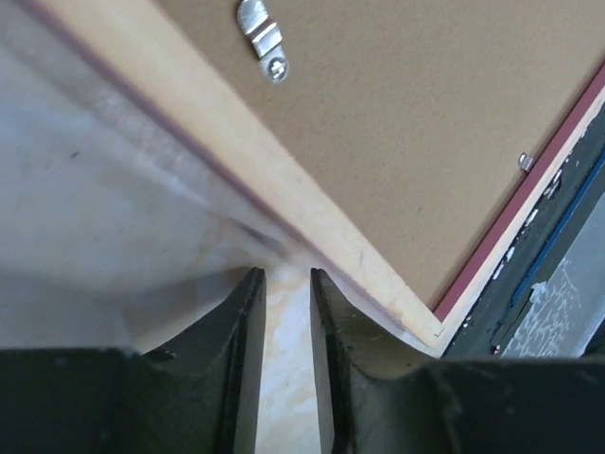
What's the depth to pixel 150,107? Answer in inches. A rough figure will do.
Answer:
4 inches
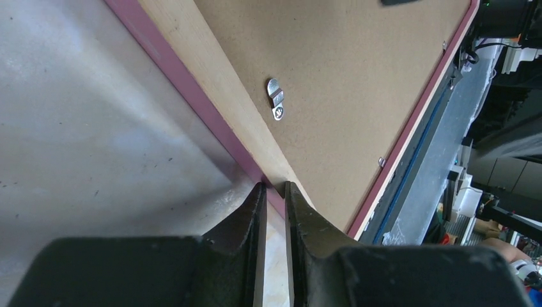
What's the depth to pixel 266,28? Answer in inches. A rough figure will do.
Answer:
5 inches
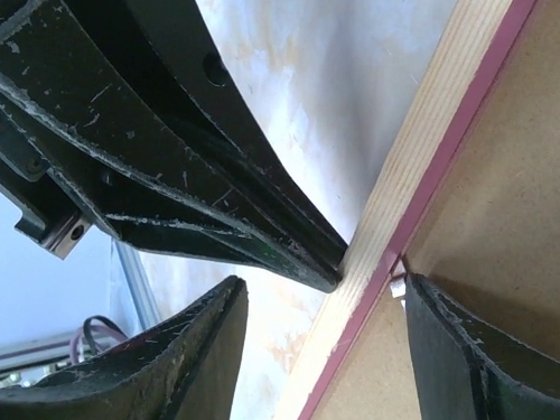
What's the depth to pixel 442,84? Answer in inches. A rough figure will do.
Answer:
5 inches
